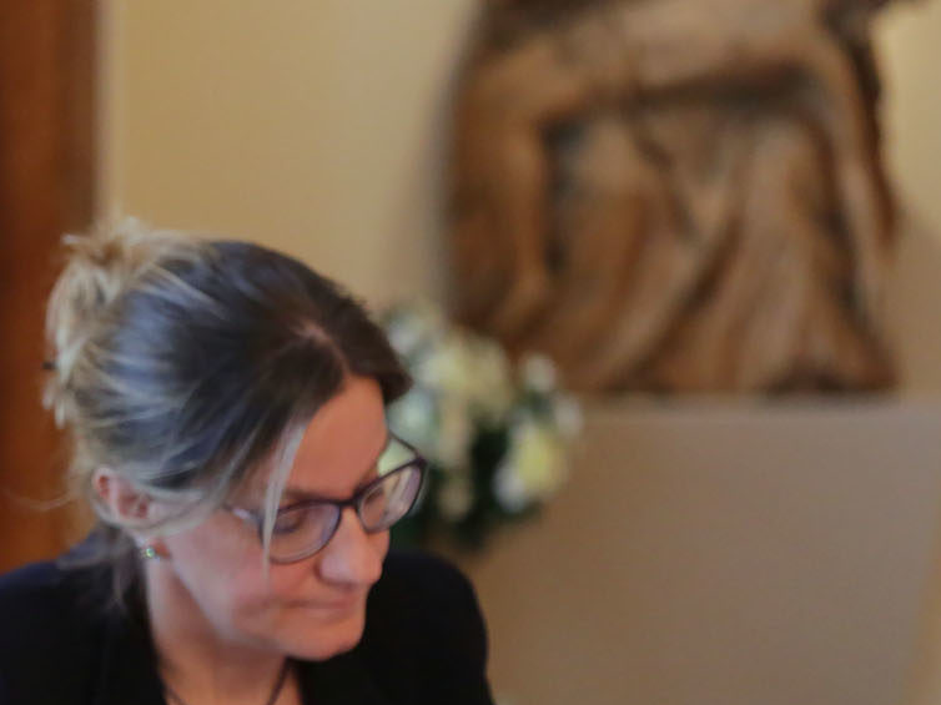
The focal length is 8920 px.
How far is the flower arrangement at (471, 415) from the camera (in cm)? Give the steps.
Opposite edges: (435, 311), (435, 550)
Actual size ≈ 19.9 cm
Size in pixels = 550 - 311 = 239 px
Distance = focal length × actual size / size in pixels = 8920 × 19.9 / 239 = 742.7 cm
